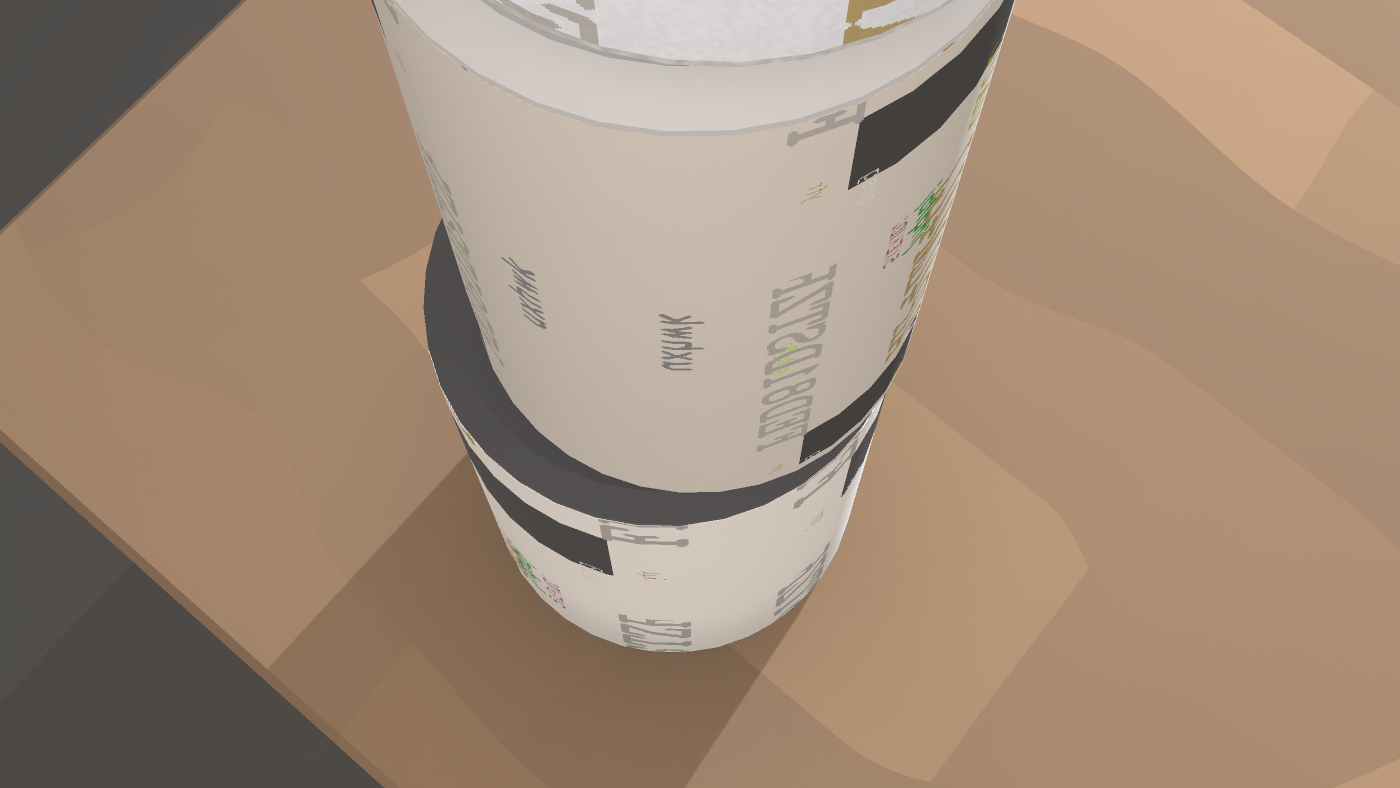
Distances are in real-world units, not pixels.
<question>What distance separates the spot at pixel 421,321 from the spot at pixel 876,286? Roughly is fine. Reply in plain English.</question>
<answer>As the crow flies, the spot at pixel 421,321 to the spot at pixel 876,286 is 203 millimetres.</answer>
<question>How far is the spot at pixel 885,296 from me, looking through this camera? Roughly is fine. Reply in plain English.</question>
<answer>The image puts the spot at pixel 885,296 at a depth of 215 millimetres.</answer>
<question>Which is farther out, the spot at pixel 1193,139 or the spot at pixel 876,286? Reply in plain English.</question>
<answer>Between the spot at pixel 876,286 and the spot at pixel 1193,139, the one that lies farther from the camera is the spot at pixel 1193,139.</answer>
